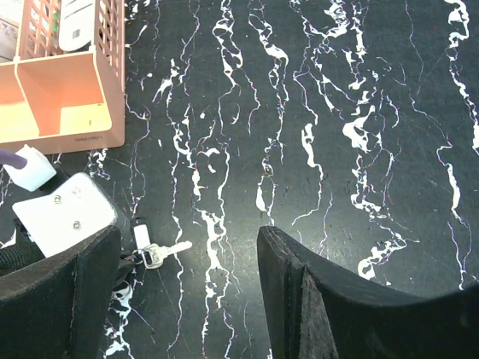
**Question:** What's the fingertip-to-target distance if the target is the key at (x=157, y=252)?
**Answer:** The key at (x=157, y=252) is 212 millimeters away.

